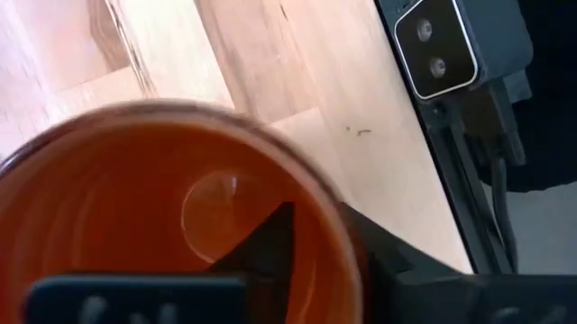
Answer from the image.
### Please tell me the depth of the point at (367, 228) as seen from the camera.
About 0.081 m.

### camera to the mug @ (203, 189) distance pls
Approximately 0.150 m.

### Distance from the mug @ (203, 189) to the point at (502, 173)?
Straight line: 0.149 m.

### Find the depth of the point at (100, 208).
Maybe 0.095 m.

